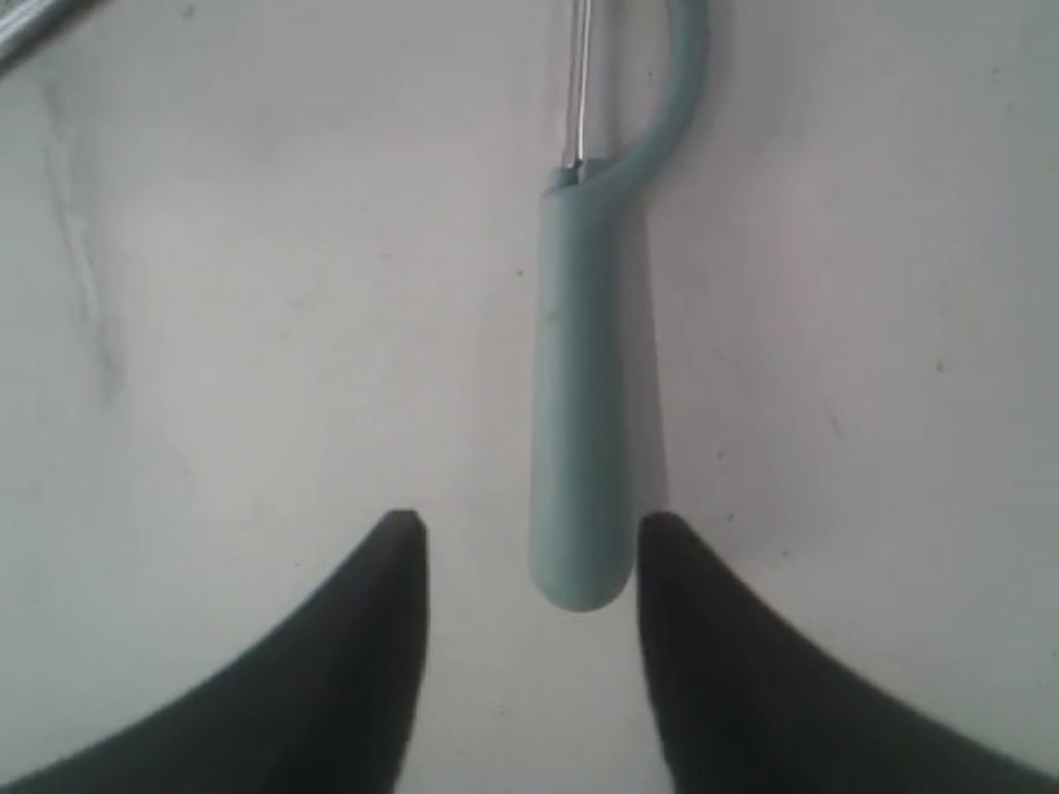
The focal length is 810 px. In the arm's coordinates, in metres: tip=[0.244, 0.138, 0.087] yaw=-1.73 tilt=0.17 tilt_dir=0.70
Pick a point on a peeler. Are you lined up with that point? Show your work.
Peeler: at (583, 521)
Spot straight below the gripper: (558, 438)
Offset right in the picture ≈ 0.006 m
Offset up in the picture ≈ -0.018 m
Picture right, in the arm's axes = (cos(yaw), sin(yaw)) = (cos(-1.73), sin(-1.73)) = (-0.159, -0.987)
Picture up, in the arm's axes = (-sin(yaw), cos(yaw)) = (0.987, -0.159)
Move = offset right × picture right + offset up × picture up = 0.006 × (-0.159, -0.987) + (-0.018) × (0.987, -0.159) = (-0.019, -0.003) m
Goal = tip + move = (0.244, 0.138) + (-0.019, -0.003) = (0.225, 0.135) m
Length of the move = √((-0.019)² + (-0.003)²) = 0.019 m
Lined up (within 0.02 m)? 0.019 < 0.02, so yes
